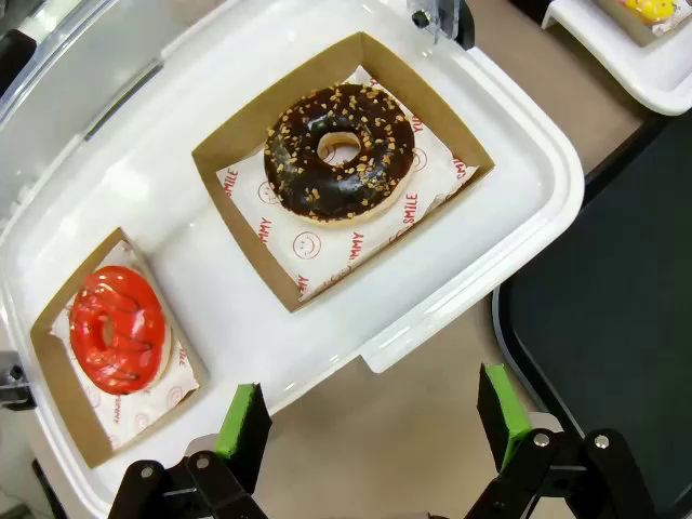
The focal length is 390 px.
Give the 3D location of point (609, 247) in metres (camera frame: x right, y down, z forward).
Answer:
(0.167, -0.022, 0.217)

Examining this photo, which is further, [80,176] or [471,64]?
[80,176]

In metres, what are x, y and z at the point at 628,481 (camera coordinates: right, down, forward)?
(0.067, 0.049, 0.069)

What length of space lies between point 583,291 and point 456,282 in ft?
0.292

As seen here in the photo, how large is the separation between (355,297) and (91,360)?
18.5 centimetres

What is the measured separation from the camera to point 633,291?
0.694 ft

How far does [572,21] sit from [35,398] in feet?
1.726

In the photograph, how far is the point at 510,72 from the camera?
240 mm

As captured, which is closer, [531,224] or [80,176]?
[531,224]

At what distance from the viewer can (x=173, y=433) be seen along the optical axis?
0.246 m

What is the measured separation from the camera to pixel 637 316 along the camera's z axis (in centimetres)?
20.9

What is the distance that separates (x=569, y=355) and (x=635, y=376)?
0.180ft

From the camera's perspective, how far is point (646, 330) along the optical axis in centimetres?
20.7

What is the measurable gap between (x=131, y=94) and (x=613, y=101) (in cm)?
38.5

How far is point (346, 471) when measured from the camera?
23.3 centimetres

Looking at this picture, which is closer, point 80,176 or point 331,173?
point 331,173

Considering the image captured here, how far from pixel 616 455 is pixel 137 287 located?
26.2 centimetres

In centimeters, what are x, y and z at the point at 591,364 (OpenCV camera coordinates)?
(15.1, 5.4, 21.2)

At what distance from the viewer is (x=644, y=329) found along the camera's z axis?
0.208 m

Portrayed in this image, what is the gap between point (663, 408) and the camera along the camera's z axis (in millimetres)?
199

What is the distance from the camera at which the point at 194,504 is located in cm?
8.9
